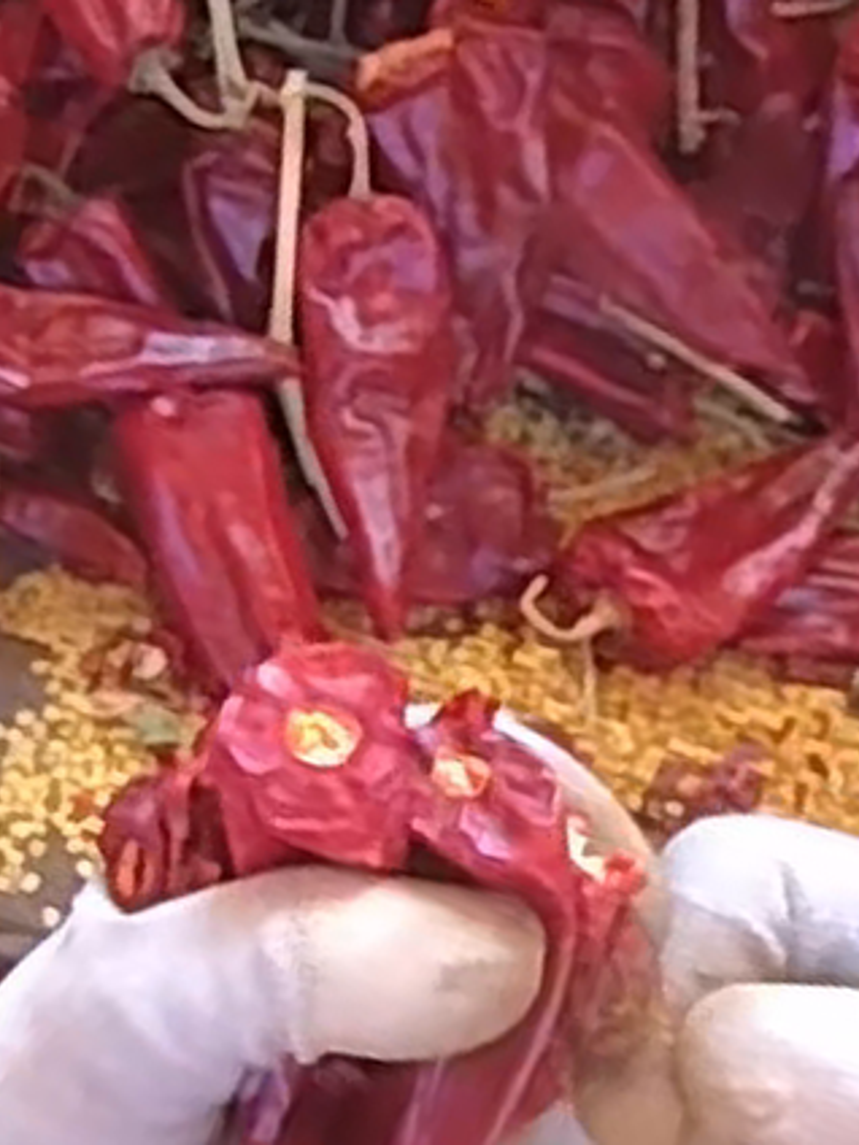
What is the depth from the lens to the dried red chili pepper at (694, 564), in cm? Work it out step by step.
Edge pixels: (558, 570), (858, 459)
Physical size parallel to the image plane ≈ 7.3 cm
Apparent size = √((858 − 558)² + (570 − 459)²) = 320 px
Focal length ≈ 1980 px
Depth = focal length × physical size / apparent size = 1980 × 7.3 / 320 = 45.2 cm
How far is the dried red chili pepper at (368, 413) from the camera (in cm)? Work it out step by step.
Edge pixels: (365, 195), (399, 632)
Physical size parallel to the image plane ≈ 9.5 cm
Apparent size = √((399 − 365)² + (632 − 195)²) = 438 px
Depth = focal length × physical size / apparent size = 1980 × 9.5 / 438 = 42.9 cm
